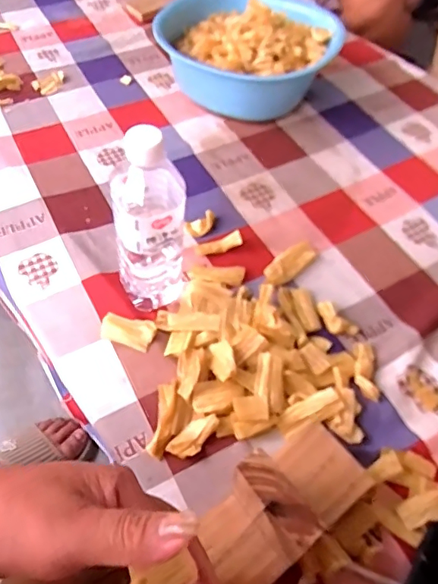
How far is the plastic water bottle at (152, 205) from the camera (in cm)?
49.6
